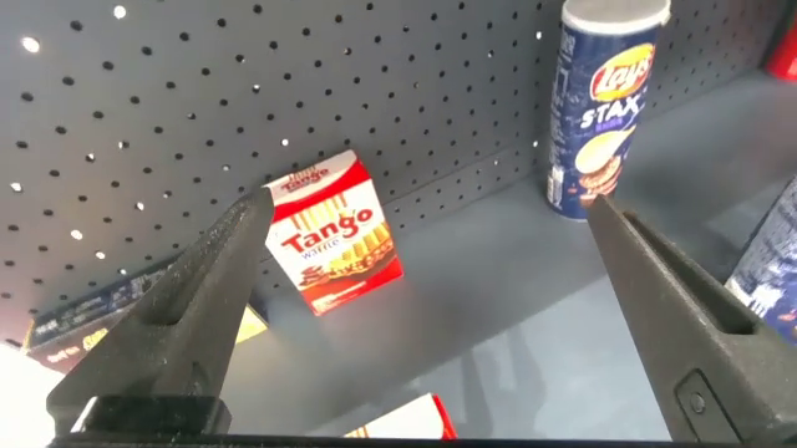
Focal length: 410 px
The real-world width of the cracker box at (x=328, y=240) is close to ten centimetres.
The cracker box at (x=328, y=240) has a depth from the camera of thirty-five centimetres.
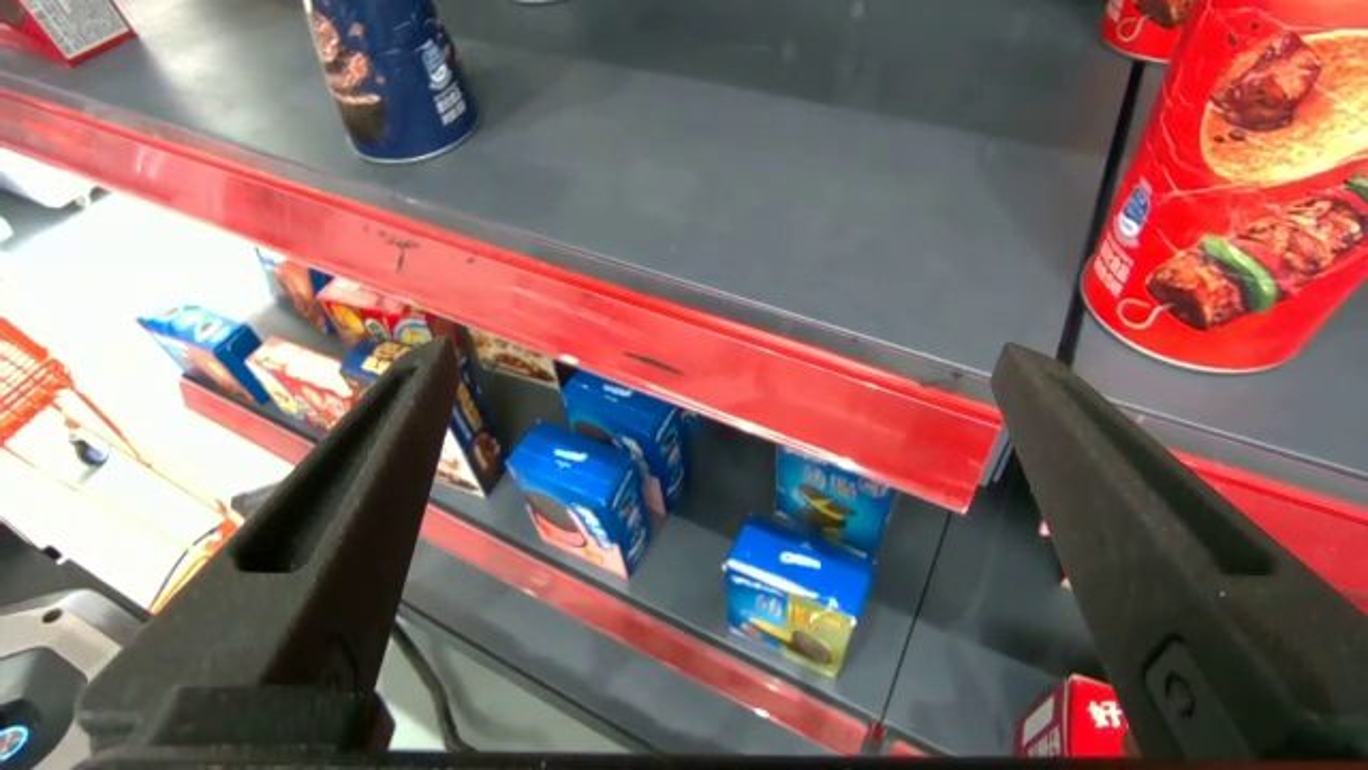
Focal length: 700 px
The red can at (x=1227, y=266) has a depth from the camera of twenty centimetres.
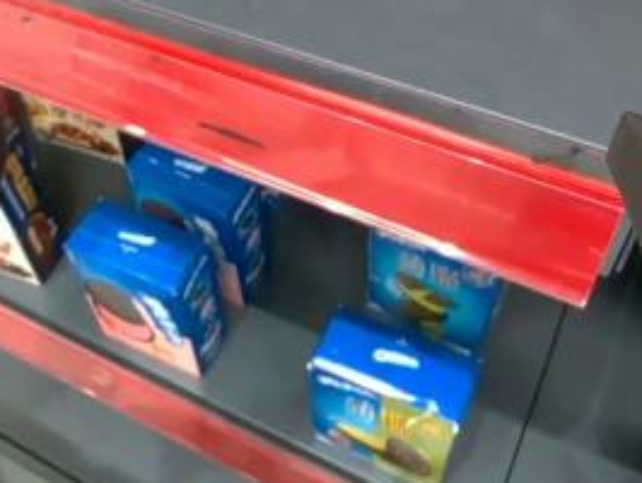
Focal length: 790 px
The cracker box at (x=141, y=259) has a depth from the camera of fifty-seven centimetres.
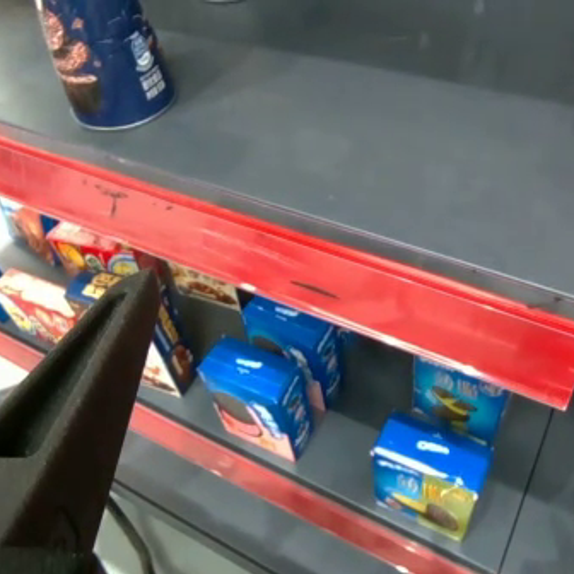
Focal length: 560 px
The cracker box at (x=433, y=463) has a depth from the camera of fifty centimetres.
